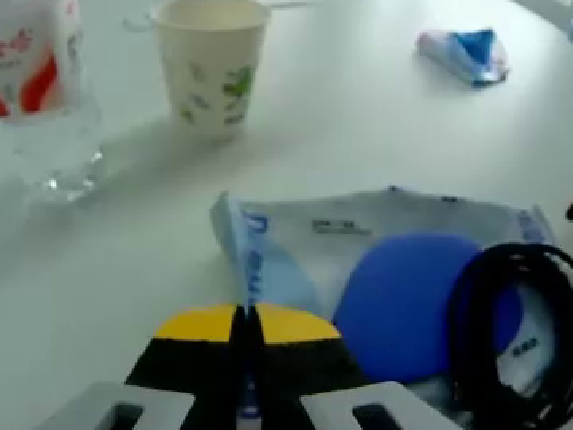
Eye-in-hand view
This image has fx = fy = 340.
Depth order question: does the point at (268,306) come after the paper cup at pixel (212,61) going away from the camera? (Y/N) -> N.
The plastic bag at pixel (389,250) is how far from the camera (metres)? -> 0.157m.
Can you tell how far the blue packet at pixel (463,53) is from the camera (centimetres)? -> 32.7cm.
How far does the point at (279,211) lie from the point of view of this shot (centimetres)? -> 16.4cm.
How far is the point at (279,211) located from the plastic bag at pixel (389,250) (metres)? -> 0.057m.
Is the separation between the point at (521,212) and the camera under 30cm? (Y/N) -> Y.
